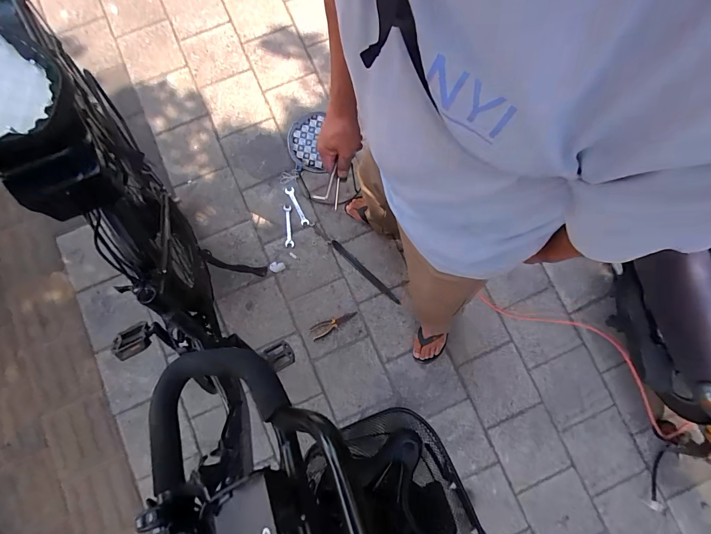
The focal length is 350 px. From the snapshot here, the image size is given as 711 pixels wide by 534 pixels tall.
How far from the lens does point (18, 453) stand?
127.2 centimetres

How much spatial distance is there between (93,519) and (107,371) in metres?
0.501

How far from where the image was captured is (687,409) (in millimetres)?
1082

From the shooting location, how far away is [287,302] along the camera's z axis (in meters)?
1.396

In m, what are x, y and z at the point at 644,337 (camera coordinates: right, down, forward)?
(0.907, 0.220, 1.065)

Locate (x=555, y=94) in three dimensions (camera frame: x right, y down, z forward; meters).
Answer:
(0.100, -0.086, 0.174)

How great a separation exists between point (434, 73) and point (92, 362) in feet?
5.386

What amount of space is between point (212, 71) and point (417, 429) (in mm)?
1639

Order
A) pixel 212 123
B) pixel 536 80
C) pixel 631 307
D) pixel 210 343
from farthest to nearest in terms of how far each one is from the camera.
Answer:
pixel 212 123, pixel 631 307, pixel 210 343, pixel 536 80

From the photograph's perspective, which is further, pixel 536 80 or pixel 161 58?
pixel 161 58

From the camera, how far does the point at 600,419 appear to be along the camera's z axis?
4.195 feet

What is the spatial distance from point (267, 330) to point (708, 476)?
5.623ft

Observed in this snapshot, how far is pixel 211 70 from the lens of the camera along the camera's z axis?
1545 mm

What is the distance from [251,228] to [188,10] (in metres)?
1.032

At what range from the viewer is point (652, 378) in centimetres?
107.7

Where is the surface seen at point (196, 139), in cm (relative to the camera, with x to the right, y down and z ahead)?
(-66.2, -53.0, 149.6)

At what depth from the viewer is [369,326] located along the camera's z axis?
53.38 inches

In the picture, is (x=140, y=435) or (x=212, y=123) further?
(x=212, y=123)

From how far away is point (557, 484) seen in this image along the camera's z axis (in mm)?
1249

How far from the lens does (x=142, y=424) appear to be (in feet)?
4.186

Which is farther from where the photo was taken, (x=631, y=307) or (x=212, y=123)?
(x=212, y=123)

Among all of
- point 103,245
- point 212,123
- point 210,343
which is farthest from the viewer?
point 212,123

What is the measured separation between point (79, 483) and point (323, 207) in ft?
4.370
